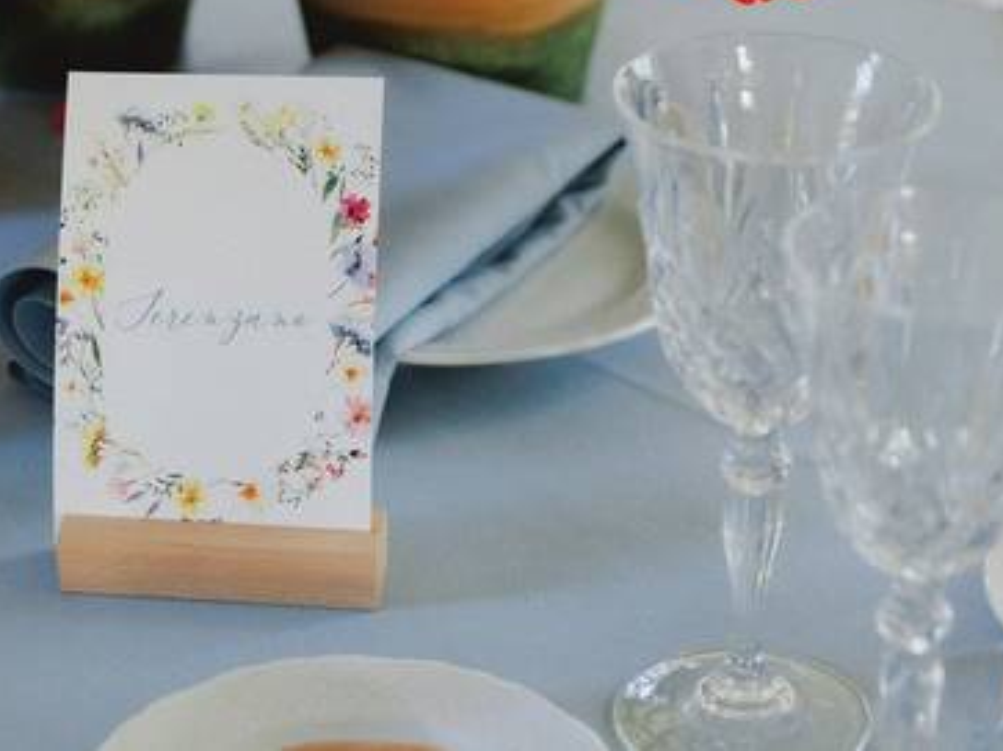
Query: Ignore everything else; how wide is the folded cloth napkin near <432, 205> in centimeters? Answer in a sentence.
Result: From the image, the width of the folded cloth napkin near <432, 205> is estimated at 11 centimetres.
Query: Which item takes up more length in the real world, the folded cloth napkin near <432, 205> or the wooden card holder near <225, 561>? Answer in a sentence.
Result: Comparing the folded cloth napkin near <432, 205> with the wooden card holder near <225, 561> by longest dimension, the larger is the folded cloth napkin.
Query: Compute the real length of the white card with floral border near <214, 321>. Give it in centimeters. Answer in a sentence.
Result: The longest measurement of the white card with floral border near <214, 321> is around 17 centimetres.
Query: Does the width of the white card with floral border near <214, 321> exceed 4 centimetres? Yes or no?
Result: Yes.
